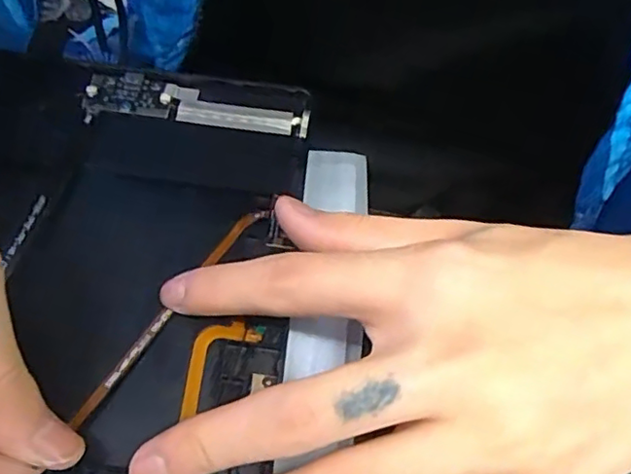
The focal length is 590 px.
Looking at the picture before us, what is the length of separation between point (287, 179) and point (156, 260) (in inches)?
2.48

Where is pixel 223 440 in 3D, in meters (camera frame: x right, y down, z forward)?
(-0.025, 0.054, 0.151)

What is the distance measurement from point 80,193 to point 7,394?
0.330 ft

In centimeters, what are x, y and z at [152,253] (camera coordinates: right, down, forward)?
(-6.0, 0.6, 21.1)

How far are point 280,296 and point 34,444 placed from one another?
8.1cm

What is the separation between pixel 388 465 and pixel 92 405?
0.298ft

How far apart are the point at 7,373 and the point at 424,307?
0.371 ft

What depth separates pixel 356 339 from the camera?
203mm

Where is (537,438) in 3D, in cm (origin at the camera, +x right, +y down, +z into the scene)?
(5.7, 5.2, 15.4)

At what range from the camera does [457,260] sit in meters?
0.17

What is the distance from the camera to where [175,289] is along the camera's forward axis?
0.630 ft

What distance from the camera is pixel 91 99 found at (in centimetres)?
25.0

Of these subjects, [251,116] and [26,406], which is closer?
[26,406]

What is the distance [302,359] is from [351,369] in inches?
1.77

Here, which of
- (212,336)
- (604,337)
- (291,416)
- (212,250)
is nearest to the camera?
(291,416)

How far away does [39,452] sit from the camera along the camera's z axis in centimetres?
14.6

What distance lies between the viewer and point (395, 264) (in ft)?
0.56

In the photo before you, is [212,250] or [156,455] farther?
[212,250]

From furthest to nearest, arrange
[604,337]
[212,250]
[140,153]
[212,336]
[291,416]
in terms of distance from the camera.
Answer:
[140,153]
[212,250]
[212,336]
[604,337]
[291,416]

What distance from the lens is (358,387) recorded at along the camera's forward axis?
0.15 metres

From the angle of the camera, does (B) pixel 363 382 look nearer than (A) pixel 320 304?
Yes

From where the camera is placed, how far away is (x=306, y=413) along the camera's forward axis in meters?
0.15

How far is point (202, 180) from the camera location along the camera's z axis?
23.3 centimetres
